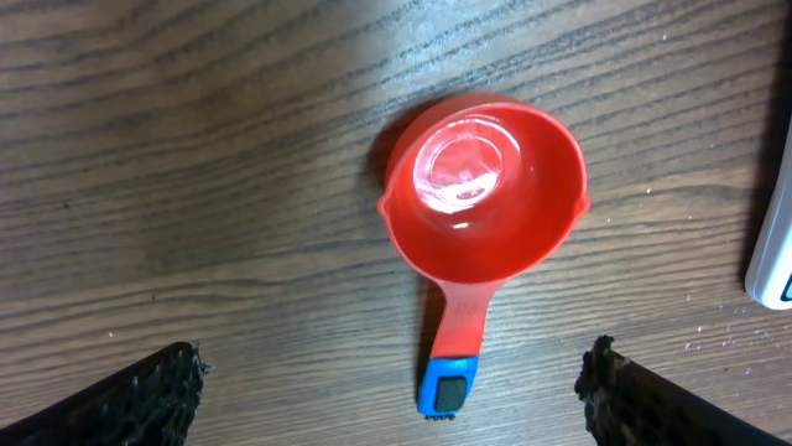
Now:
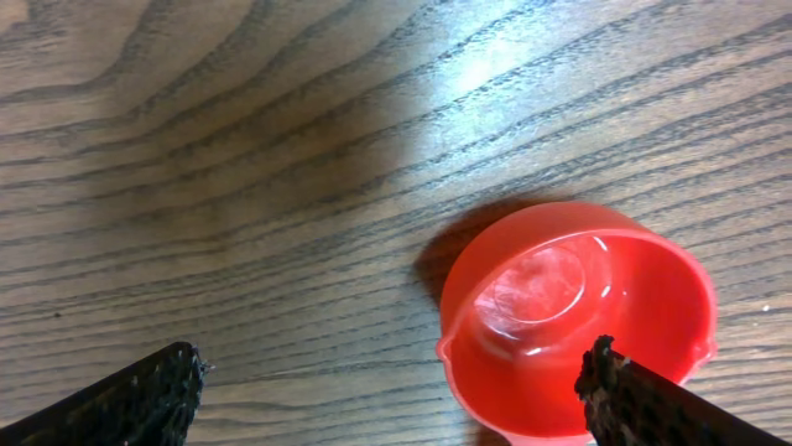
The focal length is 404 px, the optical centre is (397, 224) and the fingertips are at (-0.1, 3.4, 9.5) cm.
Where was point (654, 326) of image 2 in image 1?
[550, 194]
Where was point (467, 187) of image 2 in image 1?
[405, 88]
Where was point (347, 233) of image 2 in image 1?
[308, 129]
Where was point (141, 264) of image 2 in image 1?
[136, 160]
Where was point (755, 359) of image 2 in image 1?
[641, 234]
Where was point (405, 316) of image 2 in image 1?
[359, 201]
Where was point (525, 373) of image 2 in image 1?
[456, 239]
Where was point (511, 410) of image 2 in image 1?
[444, 266]
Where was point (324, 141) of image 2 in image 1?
[286, 48]
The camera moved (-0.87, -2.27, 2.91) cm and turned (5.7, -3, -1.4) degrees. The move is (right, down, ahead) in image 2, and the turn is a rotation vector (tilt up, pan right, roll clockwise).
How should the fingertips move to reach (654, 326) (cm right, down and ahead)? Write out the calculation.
Same point in image 1: (550, 194)
Lens distortion: small
Without the rotation = (550, 194) rotated by (-5.7, 3, 1.4) degrees = (575, 238)
Parallax in y = 238 - 326 = -88 px
Pixels from centre = 238 - 224 = 14 px
Depth = (focal length * move down - pixels from centre * move ahead) / parallax = (404 * (-2.27) - 14 * 2.91) / (-88) = (-917.08 - 40.74) / (-88) = -957.82 / (-88) = 10.9 cm
Right of the camera = (x - centre x) * depth / focal length = (654 - 397) * 10.9 / 404 = 6.9 cm
Down from the camera = (y - centre y) * depth / focal length = (326 - 224) * 10.9 / 404 = 2.8 cm
From the fingertips = (right, down, depth) - fingertips = (6.9, 2.8, 10.9) - (-0.1, 3.4, 9.5) = (7.0, -0.6, 1.4) cm
Between the fingers? no
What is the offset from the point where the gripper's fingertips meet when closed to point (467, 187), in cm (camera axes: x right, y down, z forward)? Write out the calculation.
Same point in image 1: (405, 88)
Lens distortion: small
Without the rotation = (405, 88) rotated by (-5.7, 3, 1.4) degrees = (428, 132)
Parallax in y = 132 - 187 = -55 px
Pixels from centre = 132 - 224 = -92 px
Depth = (focal length * move down - pixels from centre * move ahead) / parallax = (404 * (-2.27) - (-92) * 2.91) / (-55) = (-917.08 - (-267.72)) / (-55) = -649.36 / (-55) = 11.8 cm
Right of the camera = (x - centre x) * depth / focal length = (467 - 397) * 11.8 / 404 = 2.0 cm
Down from the camera = (y - centre y) * depth / focal length = (187 - 224) * 11.8 / 404 = -1.1 cm
From the fingertips = (right, down, depth) - fingertips = (2.0, -1.1, 11.8) - (-0.1, 3.4, 9.5) = (2.1, -4.5, 2.3) cm
Between the fingers? no
